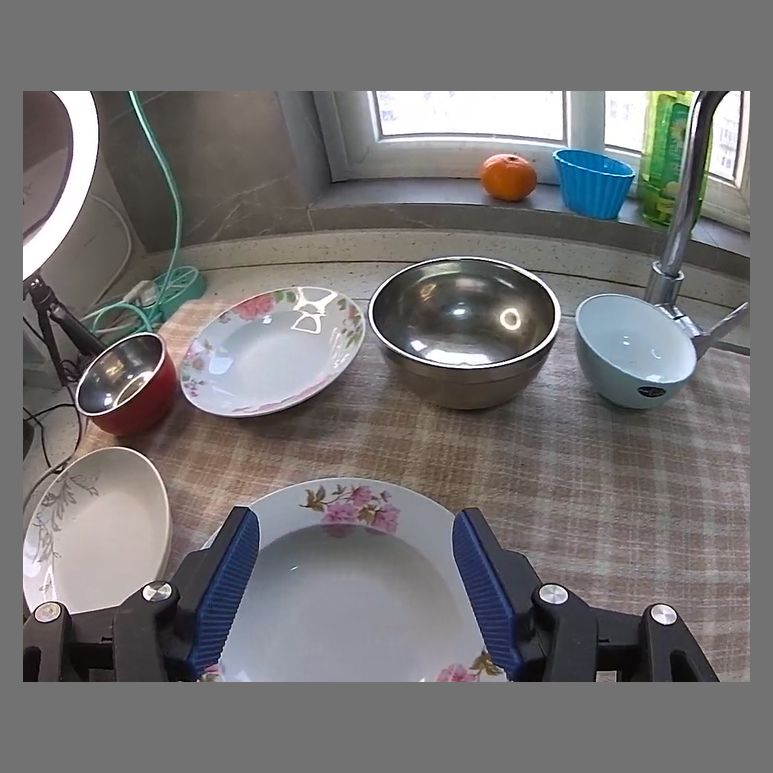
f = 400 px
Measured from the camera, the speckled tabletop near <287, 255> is 579 mm away.
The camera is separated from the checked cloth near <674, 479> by 248 mm.
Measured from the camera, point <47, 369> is 444 mm away.
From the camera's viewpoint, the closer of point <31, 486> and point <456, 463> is point <456, 463>.
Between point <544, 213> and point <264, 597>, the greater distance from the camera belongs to point <544, 213>.
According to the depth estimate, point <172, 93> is 392 mm from the camera.
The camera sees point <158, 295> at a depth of 506 mm.
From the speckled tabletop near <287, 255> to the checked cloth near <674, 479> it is 572 mm.
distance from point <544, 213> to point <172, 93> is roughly 544 mm
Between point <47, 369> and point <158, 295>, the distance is 220 mm.
